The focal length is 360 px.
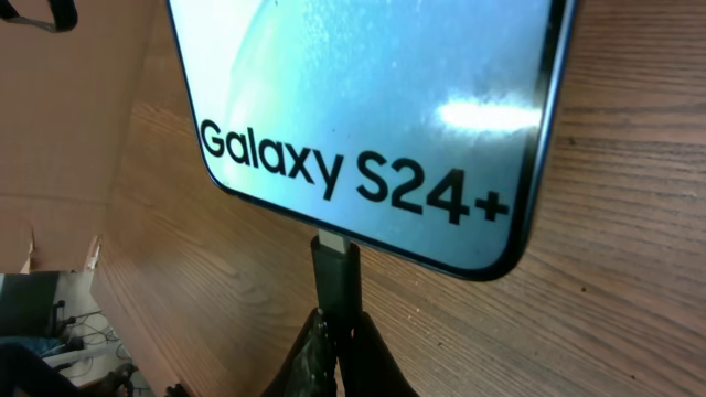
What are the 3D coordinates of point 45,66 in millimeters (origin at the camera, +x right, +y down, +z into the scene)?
(-517, -221, 603)

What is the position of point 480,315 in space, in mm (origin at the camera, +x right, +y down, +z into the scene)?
(101, 92, 276)

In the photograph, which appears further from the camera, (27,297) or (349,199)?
(27,297)

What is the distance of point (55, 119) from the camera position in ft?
2.085

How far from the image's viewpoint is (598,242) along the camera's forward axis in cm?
23.4

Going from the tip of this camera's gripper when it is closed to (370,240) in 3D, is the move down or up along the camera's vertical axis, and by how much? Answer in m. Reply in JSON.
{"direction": "up", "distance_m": 0.027}

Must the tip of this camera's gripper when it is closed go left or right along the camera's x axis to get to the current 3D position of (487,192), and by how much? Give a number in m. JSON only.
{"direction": "right", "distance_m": 0.019}

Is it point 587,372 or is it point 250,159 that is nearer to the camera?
point 250,159

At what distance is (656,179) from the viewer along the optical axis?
219 millimetres

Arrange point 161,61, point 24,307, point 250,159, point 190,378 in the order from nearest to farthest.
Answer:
point 250,159 < point 190,378 < point 161,61 < point 24,307

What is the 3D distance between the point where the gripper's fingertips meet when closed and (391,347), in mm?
249

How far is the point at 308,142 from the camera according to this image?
0.214 ft

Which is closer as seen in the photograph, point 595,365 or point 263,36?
point 263,36

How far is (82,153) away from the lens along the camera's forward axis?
68.5cm

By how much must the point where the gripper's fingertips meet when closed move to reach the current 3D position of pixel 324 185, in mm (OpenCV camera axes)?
(-5, -37, -28)

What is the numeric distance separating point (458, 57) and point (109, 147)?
84.2cm

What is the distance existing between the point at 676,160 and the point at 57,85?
2.749 feet

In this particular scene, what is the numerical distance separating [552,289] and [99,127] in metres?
0.797

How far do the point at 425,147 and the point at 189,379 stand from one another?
583 mm

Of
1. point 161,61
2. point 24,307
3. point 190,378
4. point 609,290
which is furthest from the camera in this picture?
point 24,307

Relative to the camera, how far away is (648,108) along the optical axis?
8.85 inches

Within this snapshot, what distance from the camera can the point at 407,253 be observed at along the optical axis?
62 mm

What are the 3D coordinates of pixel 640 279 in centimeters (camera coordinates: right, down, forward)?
(18.0, 5.1, 22.0)

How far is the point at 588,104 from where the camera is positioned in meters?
0.245

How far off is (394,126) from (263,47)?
29 millimetres

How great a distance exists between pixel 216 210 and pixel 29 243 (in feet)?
1.476

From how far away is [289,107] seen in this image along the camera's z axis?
6.5 centimetres
